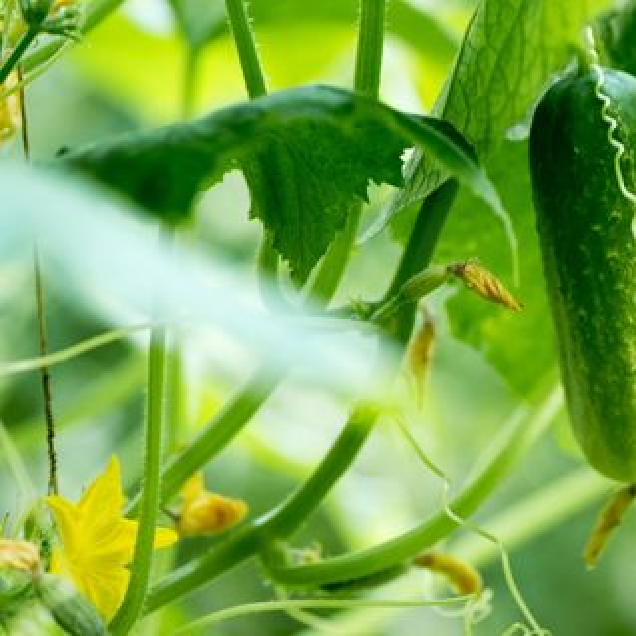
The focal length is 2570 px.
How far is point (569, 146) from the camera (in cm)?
67.3
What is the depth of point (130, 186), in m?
0.56
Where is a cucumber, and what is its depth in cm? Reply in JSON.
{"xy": [619, 268], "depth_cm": 67.3}
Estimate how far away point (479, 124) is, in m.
0.69
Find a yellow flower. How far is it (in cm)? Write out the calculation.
Position in the image: (98, 541)
Edges: (104, 619), (110, 457)
Size in the image = √((110 − 104)² + (619 − 457)²) = 162 px
Real size ≈ 4.1 cm
Depth = focal length × real size / size in the image = 2570 × 4.1 / 162 = 65.0 cm
